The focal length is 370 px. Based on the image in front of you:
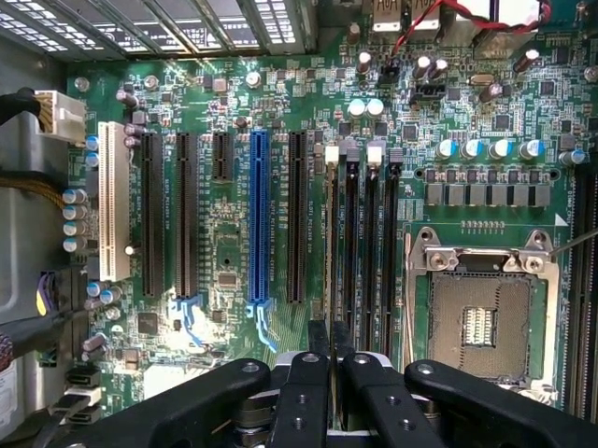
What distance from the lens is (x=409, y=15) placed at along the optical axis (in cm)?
17.6

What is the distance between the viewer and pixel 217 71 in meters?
0.198

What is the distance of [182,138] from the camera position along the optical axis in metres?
0.193

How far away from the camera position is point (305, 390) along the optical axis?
0.091 m

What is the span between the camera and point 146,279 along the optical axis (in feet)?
0.649

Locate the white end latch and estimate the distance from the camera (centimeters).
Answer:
[333, 156], 17.9 centimeters

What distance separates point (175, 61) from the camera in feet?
0.658

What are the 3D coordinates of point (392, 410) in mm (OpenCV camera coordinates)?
(21, 41, 82)

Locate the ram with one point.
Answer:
(331, 245)

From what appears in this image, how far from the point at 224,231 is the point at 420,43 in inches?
5.56

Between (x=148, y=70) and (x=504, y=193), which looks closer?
(x=504, y=193)

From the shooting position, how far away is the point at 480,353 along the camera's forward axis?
0.190 meters

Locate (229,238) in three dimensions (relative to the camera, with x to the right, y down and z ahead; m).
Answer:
(-0.038, 0.006, 0.202)

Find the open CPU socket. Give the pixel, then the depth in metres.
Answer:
(482, 322), 0.189 metres

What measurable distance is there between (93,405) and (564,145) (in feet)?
0.964

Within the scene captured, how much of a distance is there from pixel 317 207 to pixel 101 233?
0.378 feet

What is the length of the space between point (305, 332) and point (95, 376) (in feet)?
0.408

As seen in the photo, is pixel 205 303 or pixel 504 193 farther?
pixel 205 303

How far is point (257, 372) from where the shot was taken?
0.329ft
